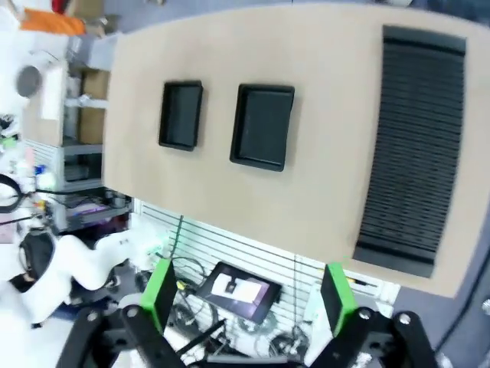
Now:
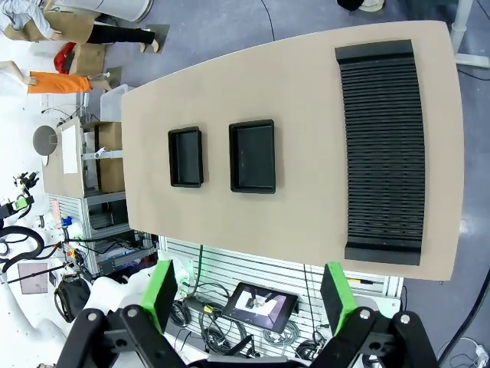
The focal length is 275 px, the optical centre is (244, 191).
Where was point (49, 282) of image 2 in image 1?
[15, 233]
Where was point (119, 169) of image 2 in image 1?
[100, 120]
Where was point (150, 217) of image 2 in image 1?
[129, 177]
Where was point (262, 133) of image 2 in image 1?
[278, 100]
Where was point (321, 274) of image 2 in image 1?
[313, 268]
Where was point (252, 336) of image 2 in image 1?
[225, 320]
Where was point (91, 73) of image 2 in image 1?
[87, 18]
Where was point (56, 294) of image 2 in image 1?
[21, 247]
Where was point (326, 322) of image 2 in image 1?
[310, 318]
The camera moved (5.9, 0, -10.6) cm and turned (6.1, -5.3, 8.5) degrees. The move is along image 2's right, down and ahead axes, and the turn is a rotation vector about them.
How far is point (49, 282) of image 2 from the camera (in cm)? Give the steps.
In image 1: (15, 233)
Lens distortion: too large to triangulate
Depth by eye ≈ 240.1 cm
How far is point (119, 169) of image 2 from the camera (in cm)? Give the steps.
In image 1: (100, 120)
Lens distortion: too large to triangulate
Depth by eye ≈ 211.0 cm
